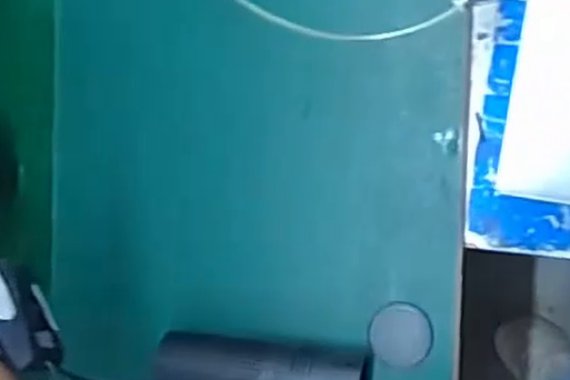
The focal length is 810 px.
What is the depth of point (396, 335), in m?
0.65
